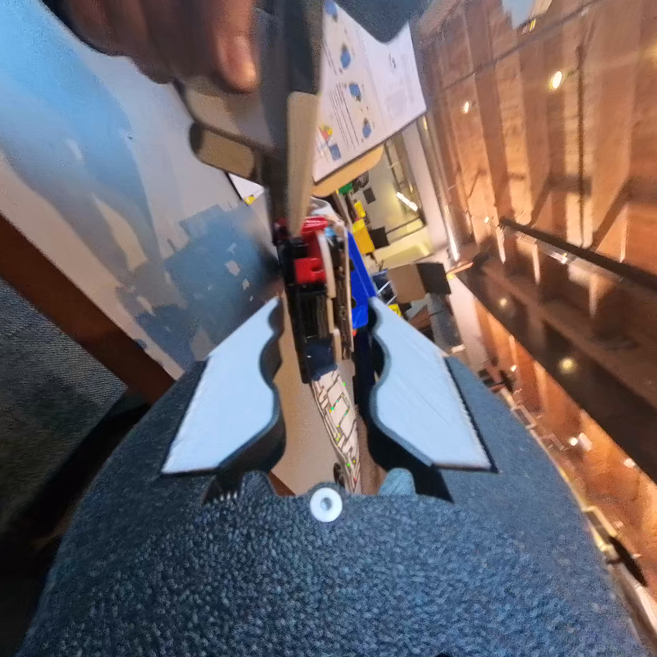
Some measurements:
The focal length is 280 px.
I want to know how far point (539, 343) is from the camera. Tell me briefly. Point (539, 343) lies at roughly 174 in from the camera.
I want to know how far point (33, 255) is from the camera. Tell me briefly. Point (33, 255) lies at roughly 5 in from the camera.
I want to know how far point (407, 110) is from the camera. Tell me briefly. Point (407, 110) lies at roughly 28 in from the camera.
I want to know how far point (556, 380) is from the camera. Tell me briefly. Point (556, 380) lies at roughly 150 in from the camera.
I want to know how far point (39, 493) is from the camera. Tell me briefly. Point (39, 493) lies at roughly 23 in from the camera.
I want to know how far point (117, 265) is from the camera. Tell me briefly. Point (117, 265) lies at roughly 7 in from the camera.
